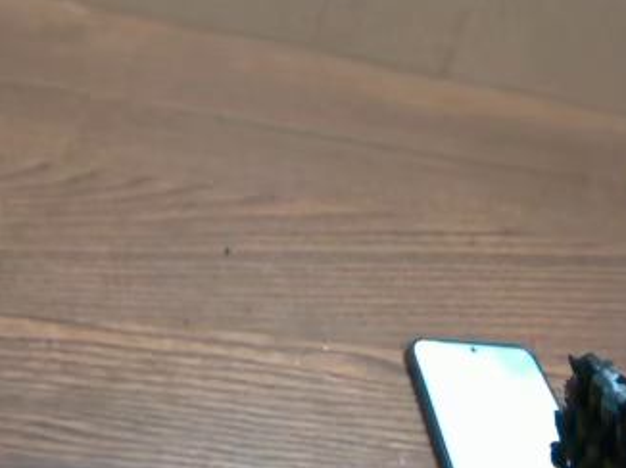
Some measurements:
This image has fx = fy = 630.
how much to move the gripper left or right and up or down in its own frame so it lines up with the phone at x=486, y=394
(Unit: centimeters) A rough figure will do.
In the gripper frame, pointing the fingers straight at the phone at x=486, y=394 calls for a shift of 11cm to the right and 17cm down.
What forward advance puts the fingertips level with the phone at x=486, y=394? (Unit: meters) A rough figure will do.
To be level with the phone at x=486, y=394, the gripper must still advance 0.16m.
